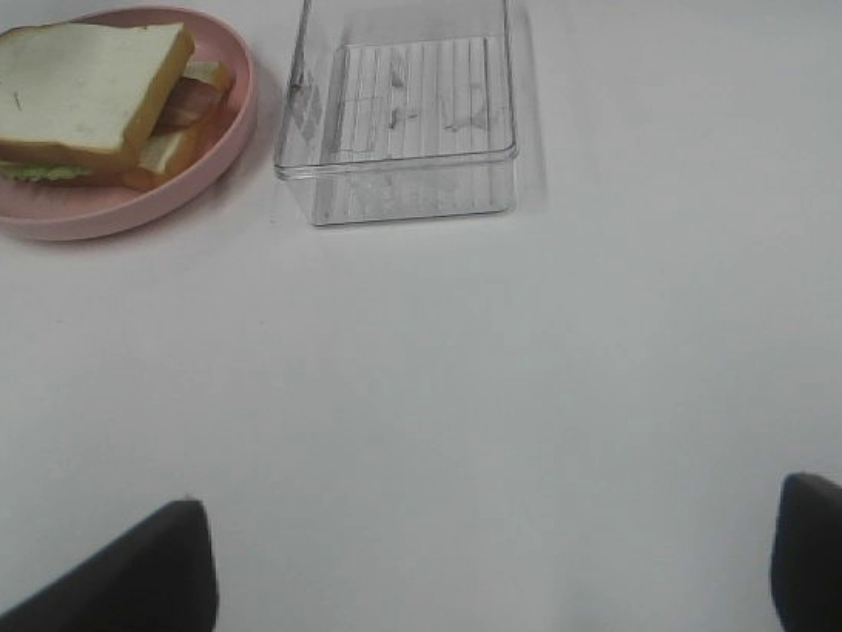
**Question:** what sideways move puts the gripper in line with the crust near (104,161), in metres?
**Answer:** left: 0.206 m

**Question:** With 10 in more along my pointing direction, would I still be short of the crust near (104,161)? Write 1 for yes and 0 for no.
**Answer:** 1

